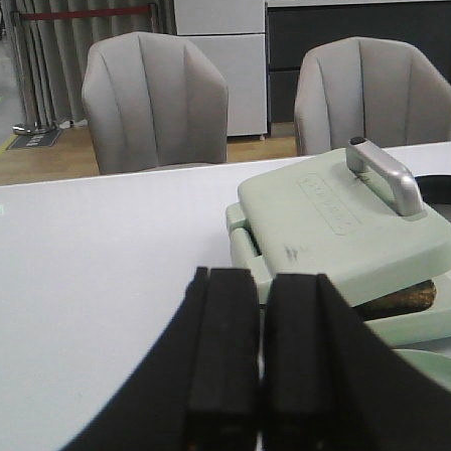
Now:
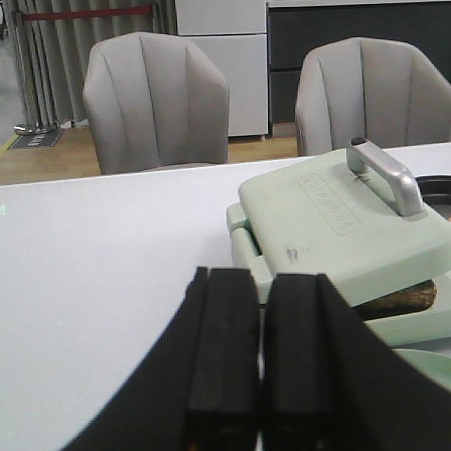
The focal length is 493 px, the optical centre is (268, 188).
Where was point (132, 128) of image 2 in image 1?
[131, 128]
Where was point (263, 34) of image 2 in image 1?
[261, 34]
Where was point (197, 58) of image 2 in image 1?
[196, 58]
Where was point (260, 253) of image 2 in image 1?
[259, 253]
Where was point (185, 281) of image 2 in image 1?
[185, 281]
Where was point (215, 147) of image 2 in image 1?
[215, 147]
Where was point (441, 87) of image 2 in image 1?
[440, 86]
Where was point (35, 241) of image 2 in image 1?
[34, 241]
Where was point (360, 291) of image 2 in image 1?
[360, 291]
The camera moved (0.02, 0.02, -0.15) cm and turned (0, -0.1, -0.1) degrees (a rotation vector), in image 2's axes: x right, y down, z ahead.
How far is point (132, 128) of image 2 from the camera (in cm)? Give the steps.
In image 1: (131, 128)
Lens distortion: small
With the camera's turn undone = (131, 128) rotated by (0, 0.1, 0.1) degrees = (132, 128)
Parallax in x = 132 − 132 = 0 px, too small to triangulate
Depth by eye ≈ 169.1 cm
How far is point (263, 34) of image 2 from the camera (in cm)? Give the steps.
In image 1: (261, 34)
Lens distortion: small
With the camera's turn undone = (261, 34) rotated by (0, 0.1, 0.1) degrees = (262, 34)
Parallax in x = 262 − 263 = -1 px, too small to triangulate
Depth by eye ≈ 319.8 cm
